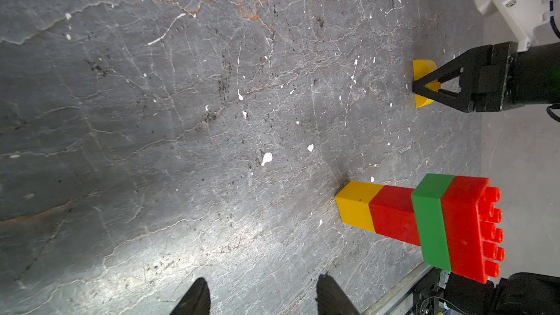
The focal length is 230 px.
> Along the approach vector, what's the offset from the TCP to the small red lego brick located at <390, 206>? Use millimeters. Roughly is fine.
About 96 mm
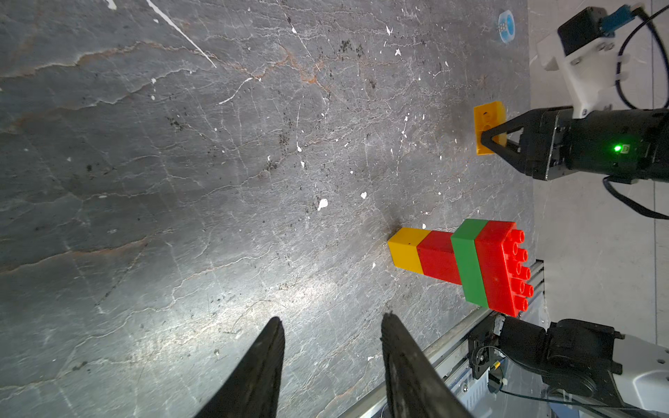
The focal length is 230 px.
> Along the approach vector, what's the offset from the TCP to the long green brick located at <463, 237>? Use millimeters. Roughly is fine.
About 96 mm
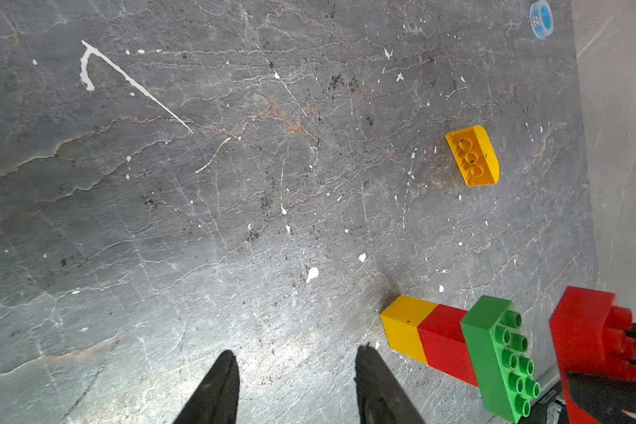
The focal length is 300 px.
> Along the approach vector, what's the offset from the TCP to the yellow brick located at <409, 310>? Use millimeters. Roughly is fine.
About 123 mm
